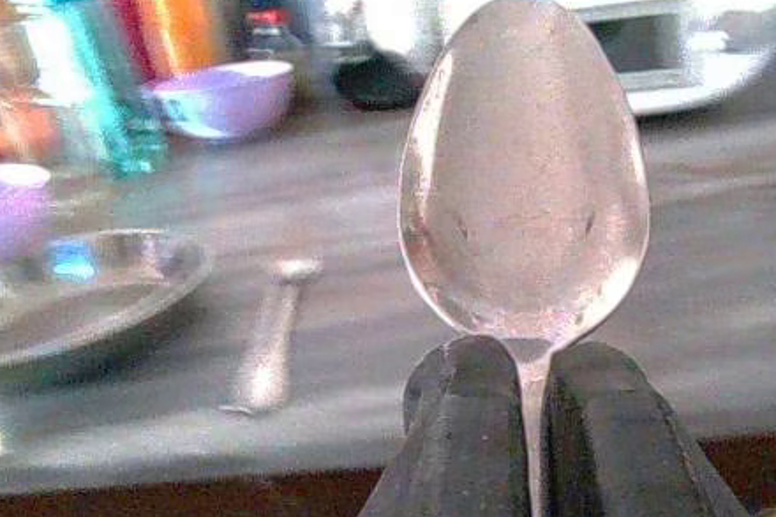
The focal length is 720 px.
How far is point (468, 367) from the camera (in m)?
0.085
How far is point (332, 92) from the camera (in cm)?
84.2
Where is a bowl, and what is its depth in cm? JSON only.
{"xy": [226, 101], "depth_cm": 69.0}
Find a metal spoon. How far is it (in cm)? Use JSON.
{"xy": [261, 385], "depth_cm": 31.6}
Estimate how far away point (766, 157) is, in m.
0.497
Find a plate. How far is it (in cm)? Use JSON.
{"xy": [53, 314], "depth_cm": 39.8}
